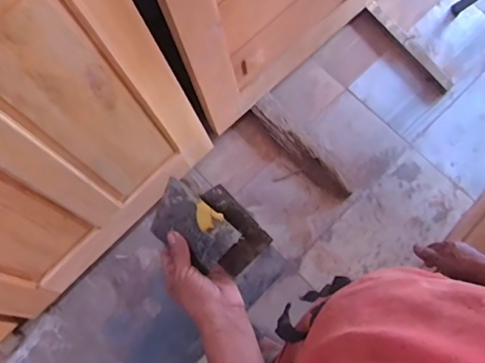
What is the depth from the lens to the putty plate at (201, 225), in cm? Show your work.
Opposite edges: (166, 185), (237, 242)
Real size across the line of sight ≈ 12.2 cm
Size in the image = √((237 − 166)² + (242 − 185)²) = 91 px
Focal length ≈ 460 px
Distance from the camera = focal length × real size / size in the image = 460 × 12.2 / 91 = 61.7 cm
